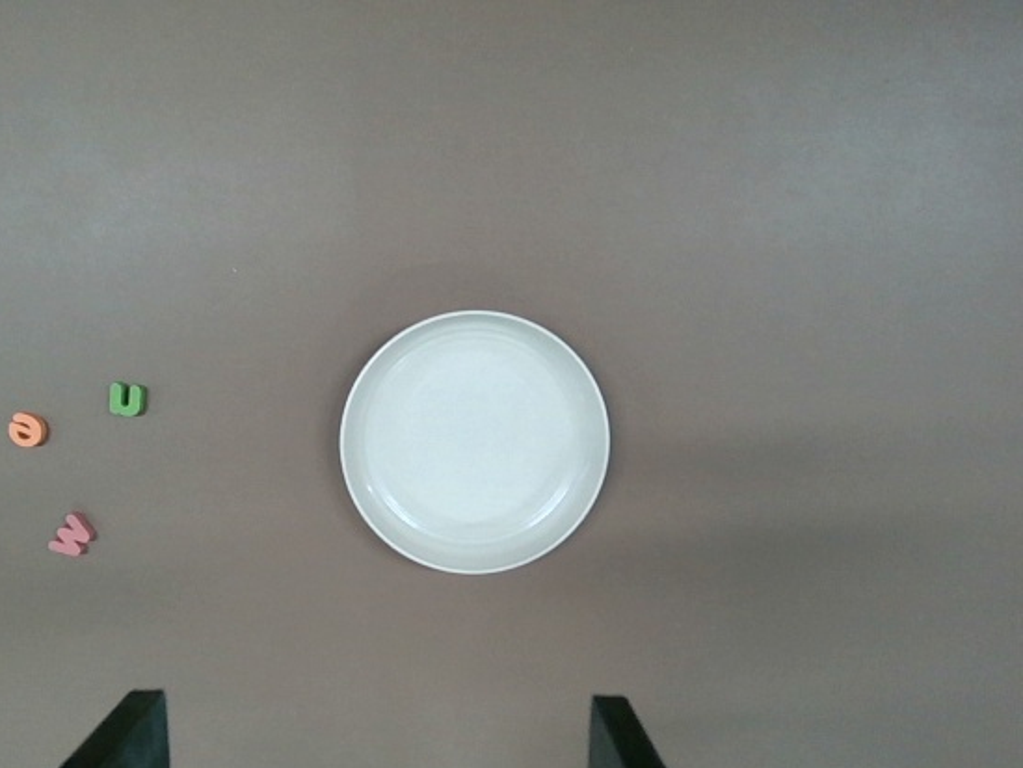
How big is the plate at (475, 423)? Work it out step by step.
Physical size ≈ 19.8 cm
Edges: (341, 442), (609, 442)
Size in the image = 609 - 341 = 268 px
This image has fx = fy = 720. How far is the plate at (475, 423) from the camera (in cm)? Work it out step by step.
Depth = focal length × physical size / size in the image = 720 × 19.8 / 268 = 53.2 cm
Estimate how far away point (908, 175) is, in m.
0.51
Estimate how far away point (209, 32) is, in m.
0.49
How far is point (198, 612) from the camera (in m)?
0.59
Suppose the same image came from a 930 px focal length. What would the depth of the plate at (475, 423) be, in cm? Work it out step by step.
Depth = focal length × physical size / size in the image = 930 × 19.8 / 268 = 68.7 cm
